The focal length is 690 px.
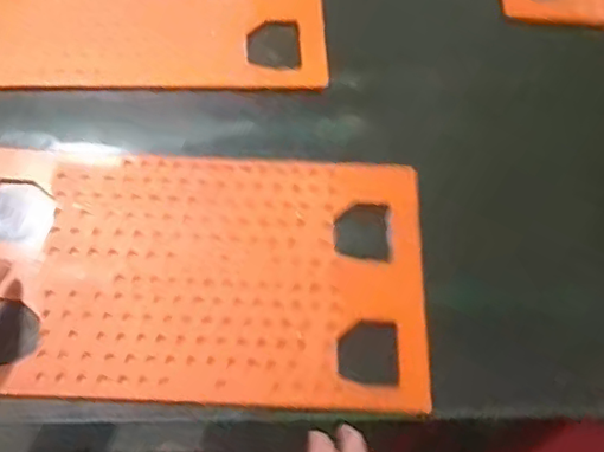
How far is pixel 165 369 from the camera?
0.615 m

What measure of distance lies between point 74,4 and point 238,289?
34.9cm

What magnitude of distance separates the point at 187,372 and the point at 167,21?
0.364 m

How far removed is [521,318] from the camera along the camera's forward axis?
0.718m

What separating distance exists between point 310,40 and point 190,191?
8.53 inches

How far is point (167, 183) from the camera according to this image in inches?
25.99

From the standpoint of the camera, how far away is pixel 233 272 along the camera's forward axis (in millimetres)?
649

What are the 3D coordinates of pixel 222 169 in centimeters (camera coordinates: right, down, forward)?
(-8.1, -5.6, 67.7)

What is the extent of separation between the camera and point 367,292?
2.177ft

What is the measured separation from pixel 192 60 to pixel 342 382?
13.95 inches

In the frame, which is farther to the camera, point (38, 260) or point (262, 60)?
point (262, 60)

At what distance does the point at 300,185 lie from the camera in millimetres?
691

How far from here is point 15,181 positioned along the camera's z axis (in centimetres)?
63.5

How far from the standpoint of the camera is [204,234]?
0.654 metres

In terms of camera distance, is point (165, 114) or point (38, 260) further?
point (165, 114)

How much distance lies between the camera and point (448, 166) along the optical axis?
79.2 cm

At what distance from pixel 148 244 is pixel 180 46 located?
8.53 inches

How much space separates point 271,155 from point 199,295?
16.9 centimetres

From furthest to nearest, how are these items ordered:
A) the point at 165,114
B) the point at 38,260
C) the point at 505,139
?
1. the point at 505,139
2. the point at 165,114
3. the point at 38,260

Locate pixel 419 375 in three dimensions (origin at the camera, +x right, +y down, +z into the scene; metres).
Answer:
(0.101, 0.134, 0.650)

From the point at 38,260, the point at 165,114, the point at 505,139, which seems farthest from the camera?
the point at 505,139

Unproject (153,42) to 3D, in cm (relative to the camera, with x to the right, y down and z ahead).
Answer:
(-15.7, -19.4, 70.5)

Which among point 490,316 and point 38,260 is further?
point 490,316
